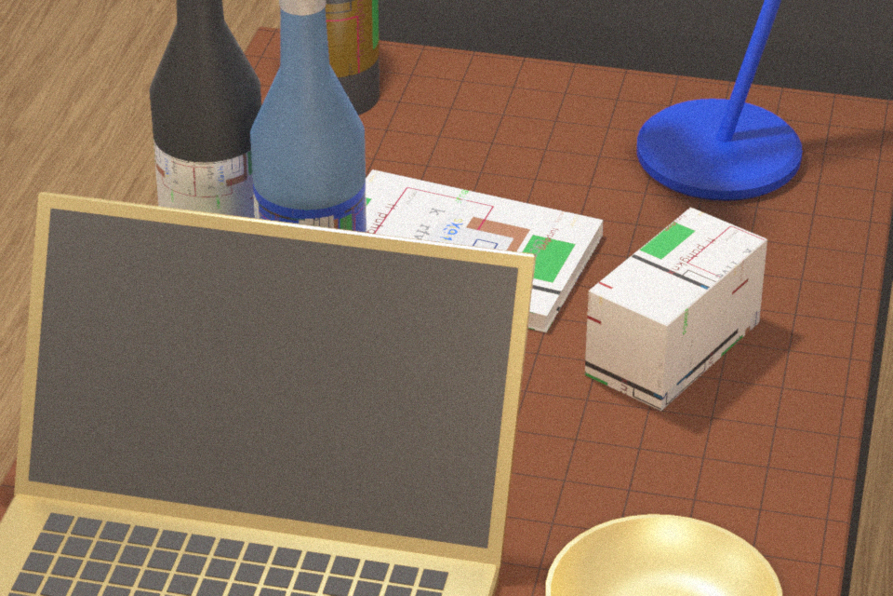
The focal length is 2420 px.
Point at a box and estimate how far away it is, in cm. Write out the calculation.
Pixel: (674, 307)
Edge pixels: (594, 378), (753, 234)
Span in the image = √((753 - 594)² + (378 - 234)²) = 215 px
True span ≈ 15.2 cm
Depth = focal length · true span / span in the image = 2420 · 15.2 / 215 = 171.1 cm
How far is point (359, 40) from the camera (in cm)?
193.4
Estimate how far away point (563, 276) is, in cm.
177.1
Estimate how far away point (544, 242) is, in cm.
180.5
